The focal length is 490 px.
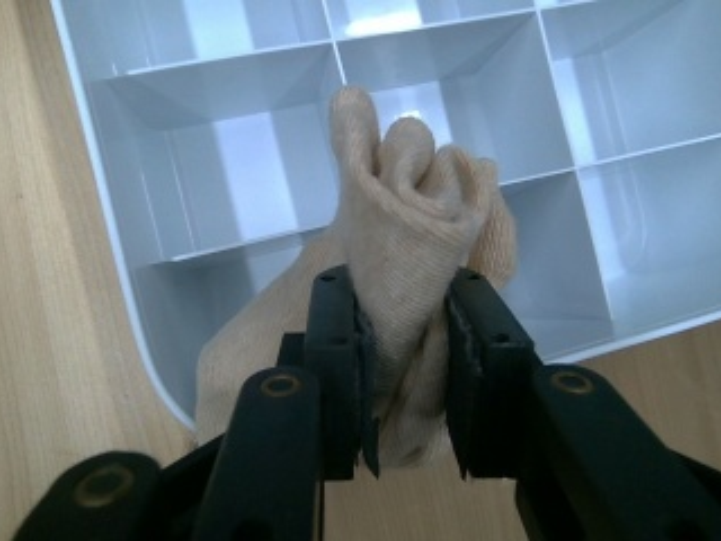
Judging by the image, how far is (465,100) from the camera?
234 mm

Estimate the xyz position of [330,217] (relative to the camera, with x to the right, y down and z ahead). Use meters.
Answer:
(-0.014, -0.024, 0.222)

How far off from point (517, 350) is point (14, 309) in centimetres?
20.9

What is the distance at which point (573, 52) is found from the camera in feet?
0.783

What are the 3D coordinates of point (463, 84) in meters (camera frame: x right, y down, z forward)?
(0.049, -0.089, 0.234)

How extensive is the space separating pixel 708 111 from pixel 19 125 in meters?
0.291

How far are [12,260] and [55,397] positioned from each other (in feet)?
0.196

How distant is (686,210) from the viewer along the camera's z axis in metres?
0.228

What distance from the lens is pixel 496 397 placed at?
0.075 metres

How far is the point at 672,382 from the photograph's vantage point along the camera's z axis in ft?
0.821

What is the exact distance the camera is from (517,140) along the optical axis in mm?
215

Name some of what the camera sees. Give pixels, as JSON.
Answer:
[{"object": "bunched beige cloth", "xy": [417, 213]}]

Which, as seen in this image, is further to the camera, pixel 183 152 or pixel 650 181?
pixel 650 181

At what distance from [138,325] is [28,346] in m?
0.106

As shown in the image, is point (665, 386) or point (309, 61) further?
point (665, 386)

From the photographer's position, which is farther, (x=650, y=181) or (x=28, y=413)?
(x=650, y=181)

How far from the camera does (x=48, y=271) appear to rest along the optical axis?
0.663ft

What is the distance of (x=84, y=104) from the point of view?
0.428ft
